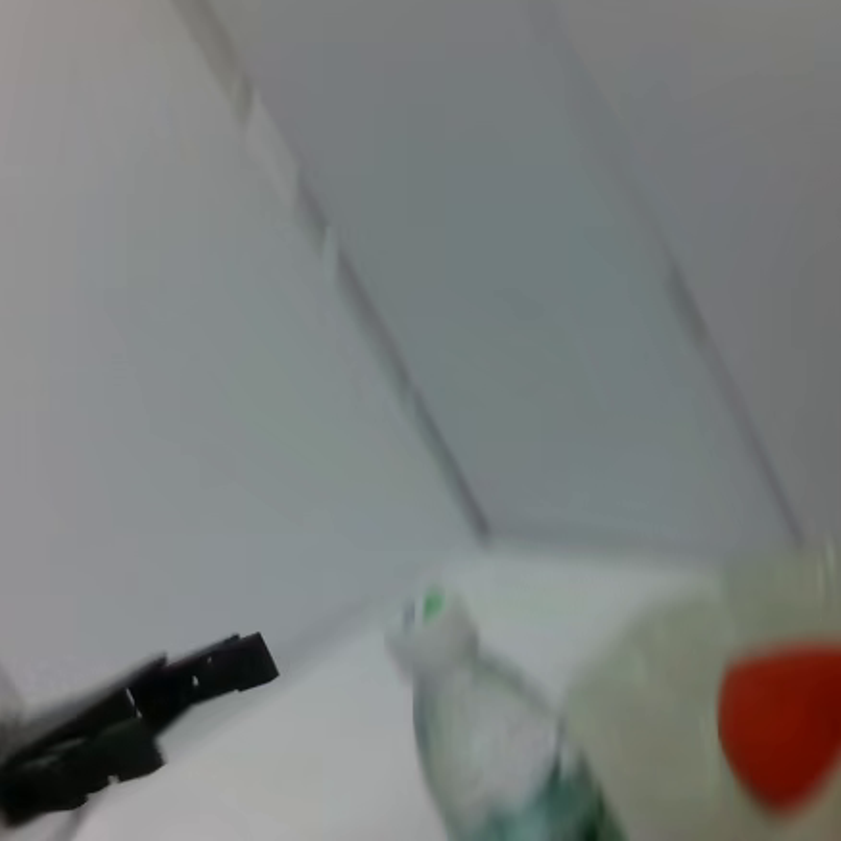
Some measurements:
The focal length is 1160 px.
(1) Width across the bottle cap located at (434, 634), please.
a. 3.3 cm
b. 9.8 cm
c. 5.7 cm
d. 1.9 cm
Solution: a.
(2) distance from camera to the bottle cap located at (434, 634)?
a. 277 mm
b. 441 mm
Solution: b.
